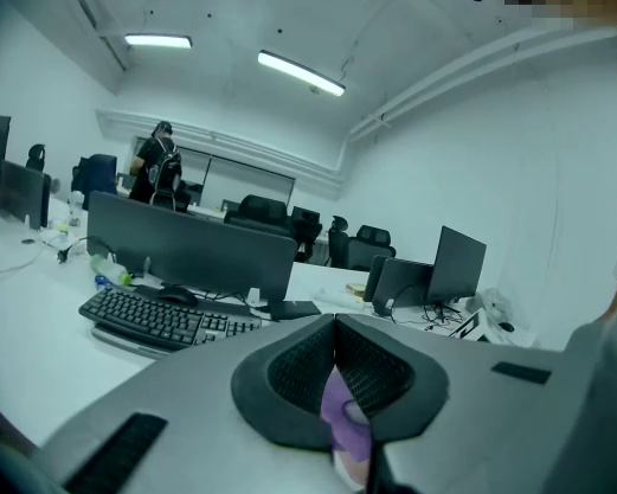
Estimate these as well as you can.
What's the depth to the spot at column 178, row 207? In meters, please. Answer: 2.208 meters
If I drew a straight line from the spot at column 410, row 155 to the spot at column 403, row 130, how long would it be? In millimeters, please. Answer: 558 millimeters
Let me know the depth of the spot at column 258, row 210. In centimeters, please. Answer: 128.5 centimeters
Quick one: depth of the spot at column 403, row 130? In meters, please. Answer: 2.117 meters
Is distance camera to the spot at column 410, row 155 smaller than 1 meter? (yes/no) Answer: no
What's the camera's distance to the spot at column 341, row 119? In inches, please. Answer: 121.4 inches
